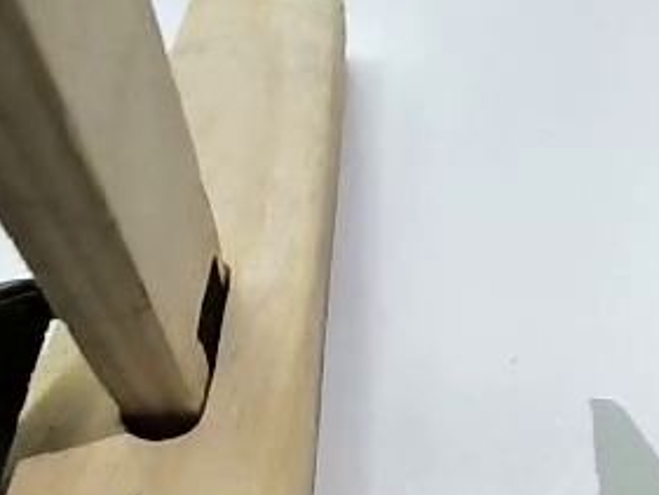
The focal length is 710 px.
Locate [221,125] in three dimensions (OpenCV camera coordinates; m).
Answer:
(-0.019, -0.022, 0.128)

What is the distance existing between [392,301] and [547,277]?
0.026 m

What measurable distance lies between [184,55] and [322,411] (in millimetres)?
80

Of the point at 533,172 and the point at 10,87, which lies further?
the point at 533,172

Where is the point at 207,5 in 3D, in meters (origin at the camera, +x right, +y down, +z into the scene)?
(-0.027, -0.053, 0.159)

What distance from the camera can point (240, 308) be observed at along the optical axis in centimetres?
10.0

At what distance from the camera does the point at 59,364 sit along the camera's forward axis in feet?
0.291

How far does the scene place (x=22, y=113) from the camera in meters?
0.053

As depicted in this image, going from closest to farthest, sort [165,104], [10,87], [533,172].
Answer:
[10,87], [165,104], [533,172]

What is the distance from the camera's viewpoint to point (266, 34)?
14.9 cm

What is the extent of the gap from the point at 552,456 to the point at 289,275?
4.5 cm

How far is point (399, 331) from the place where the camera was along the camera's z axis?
0.370 feet

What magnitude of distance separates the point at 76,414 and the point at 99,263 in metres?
0.027

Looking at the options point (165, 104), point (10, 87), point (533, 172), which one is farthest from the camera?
point (533, 172)

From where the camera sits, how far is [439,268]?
121 mm

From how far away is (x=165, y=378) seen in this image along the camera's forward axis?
80 millimetres

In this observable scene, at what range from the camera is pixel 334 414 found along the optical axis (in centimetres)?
10.4

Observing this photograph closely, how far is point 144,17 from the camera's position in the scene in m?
0.073

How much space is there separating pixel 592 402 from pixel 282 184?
5.8 cm

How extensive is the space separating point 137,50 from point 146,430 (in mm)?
44

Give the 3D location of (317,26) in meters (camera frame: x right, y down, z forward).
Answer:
(-0.002, -0.046, 0.150)

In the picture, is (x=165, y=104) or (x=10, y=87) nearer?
(x=10, y=87)
